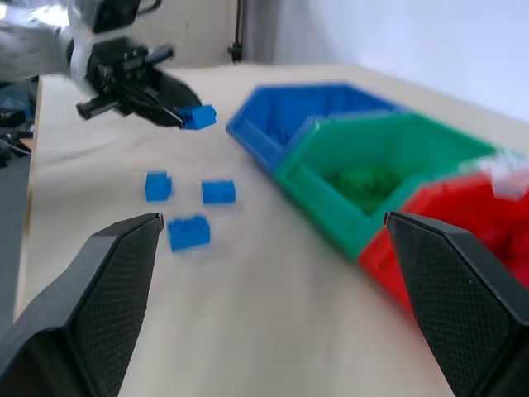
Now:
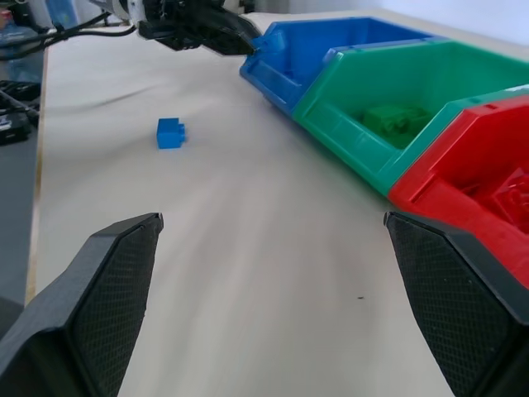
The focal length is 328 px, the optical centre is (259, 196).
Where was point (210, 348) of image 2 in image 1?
out of view
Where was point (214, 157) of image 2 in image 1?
[199, 211]
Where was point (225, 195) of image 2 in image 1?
[207, 251]
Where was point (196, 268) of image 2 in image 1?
[177, 325]
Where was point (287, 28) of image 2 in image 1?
[269, 91]
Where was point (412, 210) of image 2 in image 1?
[378, 276]
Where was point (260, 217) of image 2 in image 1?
[240, 274]
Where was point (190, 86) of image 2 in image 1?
[178, 137]
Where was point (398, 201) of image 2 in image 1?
[366, 266]
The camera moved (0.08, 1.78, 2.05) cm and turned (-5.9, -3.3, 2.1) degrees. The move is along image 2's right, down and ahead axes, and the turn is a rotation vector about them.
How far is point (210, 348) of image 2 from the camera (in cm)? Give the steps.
Match in image 1: out of view, so can't triangulate
Depth ≈ 15.2 cm
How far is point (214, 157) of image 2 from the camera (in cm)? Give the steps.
Match in image 1: (199, 211)
Lens distortion: small
Corrected for the turn = (199, 211) rotated by (5.9, 3.3, -2.1) degrees = (218, 179)
Shift in y = 179 - 157 = 22 px
Pixels from centre = 179 - 196 = -17 px
Depth = (focal length · move down - pixels from centre · move ahead) / shift = (328 · 1.78 - (-17) · 2.05) / 22 = (583.84 - (-34.85)) / 22 = 618.69 / 22 = 28.1 cm
